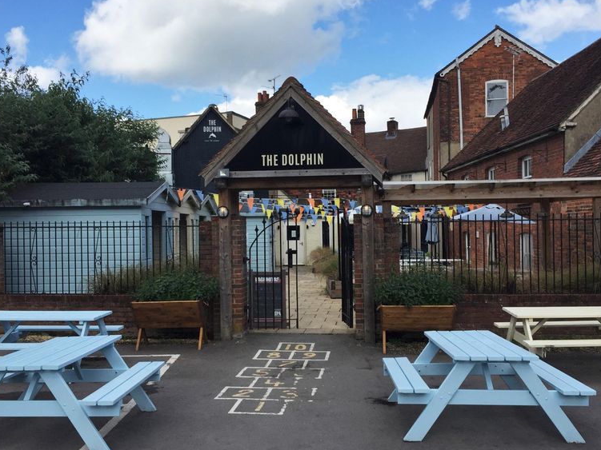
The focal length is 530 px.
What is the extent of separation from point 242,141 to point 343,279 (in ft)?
10.0

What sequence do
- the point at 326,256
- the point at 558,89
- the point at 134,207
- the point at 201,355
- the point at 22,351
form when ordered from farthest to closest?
the point at 326,256 → the point at 558,89 → the point at 134,207 → the point at 201,355 → the point at 22,351

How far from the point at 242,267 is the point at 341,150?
2.51 metres

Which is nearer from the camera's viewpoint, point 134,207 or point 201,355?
point 201,355

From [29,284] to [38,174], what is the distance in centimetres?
573

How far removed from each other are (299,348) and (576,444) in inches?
170

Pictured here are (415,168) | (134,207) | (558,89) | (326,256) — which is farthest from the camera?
(415,168)

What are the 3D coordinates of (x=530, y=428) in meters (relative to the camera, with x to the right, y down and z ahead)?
(2.11, 1.87, 4.92)

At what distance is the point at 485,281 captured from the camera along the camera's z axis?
8875 millimetres

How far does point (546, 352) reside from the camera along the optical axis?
781cm

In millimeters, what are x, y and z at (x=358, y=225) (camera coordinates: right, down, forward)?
(921, 0, 8410)

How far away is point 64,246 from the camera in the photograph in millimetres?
12544

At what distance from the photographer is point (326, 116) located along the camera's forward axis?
329 inches

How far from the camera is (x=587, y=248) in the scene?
1182 centimetres

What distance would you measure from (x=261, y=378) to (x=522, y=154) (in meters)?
12.7

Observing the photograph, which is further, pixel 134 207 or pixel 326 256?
pixel 326 256

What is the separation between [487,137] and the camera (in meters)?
21.1

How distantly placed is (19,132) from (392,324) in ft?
42.8

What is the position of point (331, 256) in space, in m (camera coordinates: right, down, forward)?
(1.19, 1.19, 20.27)

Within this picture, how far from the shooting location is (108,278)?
9288 mm

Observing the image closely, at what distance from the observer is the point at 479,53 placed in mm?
24548

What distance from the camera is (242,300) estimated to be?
869 centimetres

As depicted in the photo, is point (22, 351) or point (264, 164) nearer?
point (22, 351)
